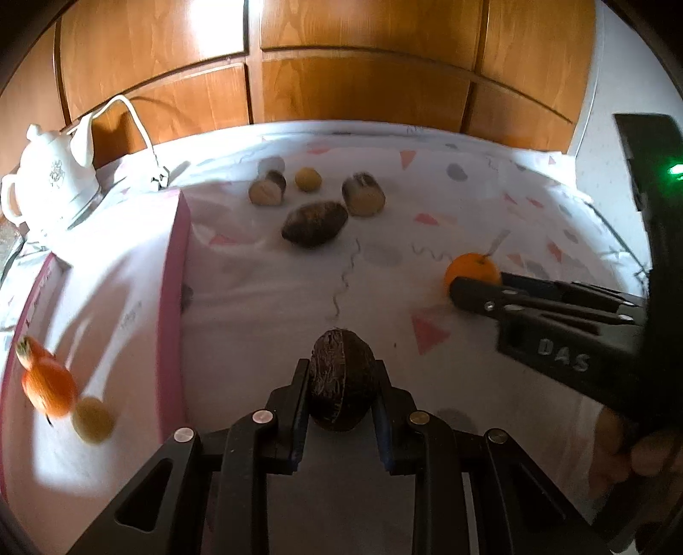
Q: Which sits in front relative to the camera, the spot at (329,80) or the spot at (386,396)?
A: spot at (386,396)
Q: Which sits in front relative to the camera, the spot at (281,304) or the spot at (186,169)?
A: spot at (281,304)
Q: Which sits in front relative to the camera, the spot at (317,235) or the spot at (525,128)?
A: spot at (317,235)
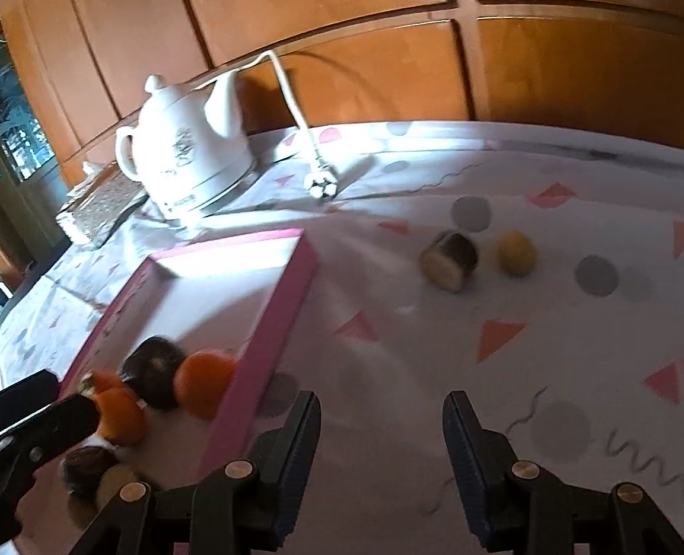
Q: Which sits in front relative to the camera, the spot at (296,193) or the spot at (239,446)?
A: spot at (239,446)
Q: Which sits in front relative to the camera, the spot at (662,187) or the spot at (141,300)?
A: spot at (662,187)
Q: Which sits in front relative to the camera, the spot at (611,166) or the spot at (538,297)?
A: spot at (538,297)
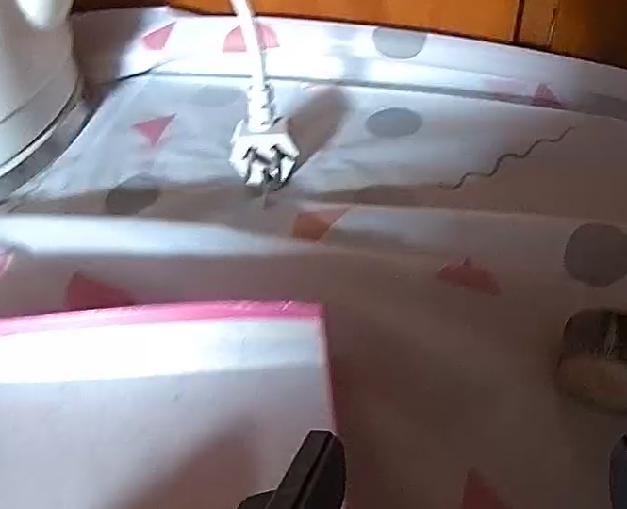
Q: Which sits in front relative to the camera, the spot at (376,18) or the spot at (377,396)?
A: spot at (377,396)
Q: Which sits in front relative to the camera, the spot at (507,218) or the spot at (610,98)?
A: spot at (507,218)
